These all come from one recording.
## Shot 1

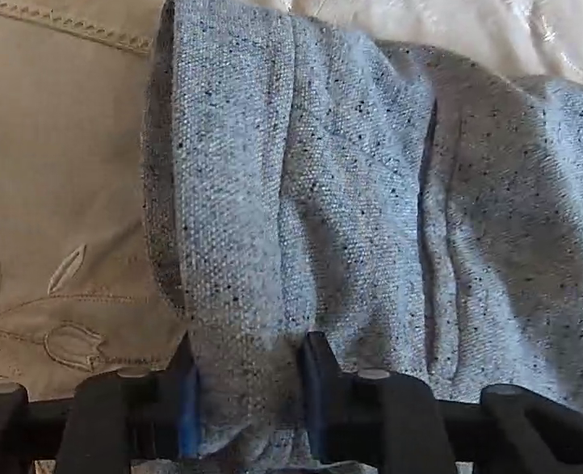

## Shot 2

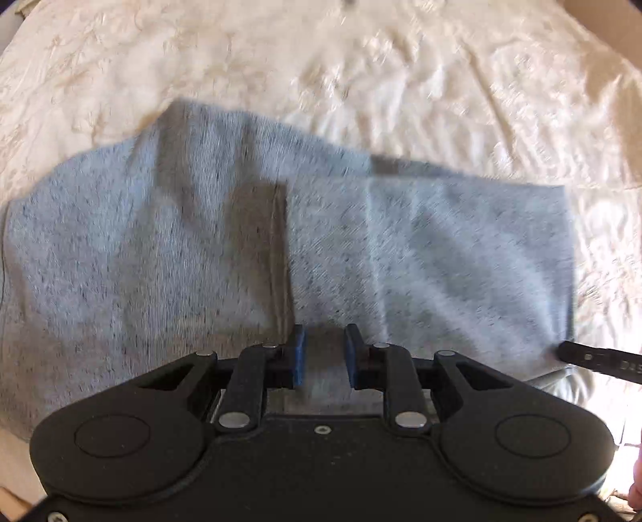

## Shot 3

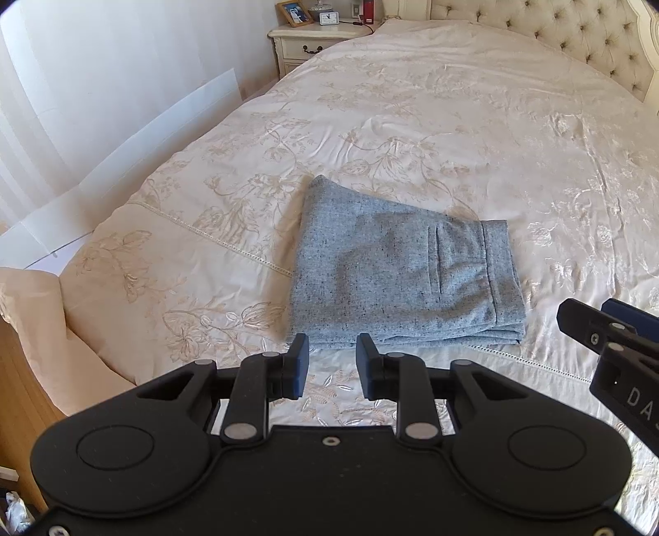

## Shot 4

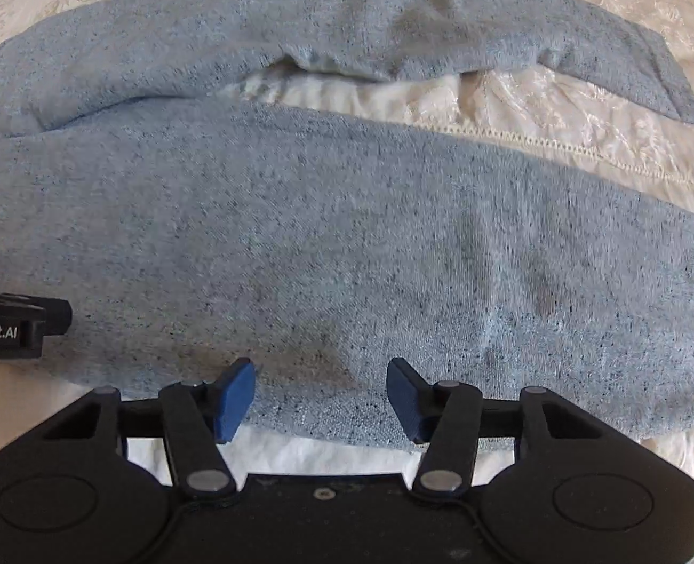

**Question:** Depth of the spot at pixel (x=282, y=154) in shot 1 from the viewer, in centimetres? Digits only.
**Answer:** 16.9

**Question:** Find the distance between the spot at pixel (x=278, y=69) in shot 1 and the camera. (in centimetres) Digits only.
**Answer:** 17.6

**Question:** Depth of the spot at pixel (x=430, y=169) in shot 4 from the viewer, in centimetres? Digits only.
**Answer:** 22.9

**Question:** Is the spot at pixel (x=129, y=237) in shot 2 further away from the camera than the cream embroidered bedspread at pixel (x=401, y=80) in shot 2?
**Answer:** no

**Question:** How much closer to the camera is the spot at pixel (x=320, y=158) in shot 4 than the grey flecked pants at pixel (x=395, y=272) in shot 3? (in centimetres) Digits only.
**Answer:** 16.6

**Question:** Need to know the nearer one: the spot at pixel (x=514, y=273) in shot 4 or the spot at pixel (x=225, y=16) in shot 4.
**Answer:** spot at pixel (x=514, y=273) in shot 4

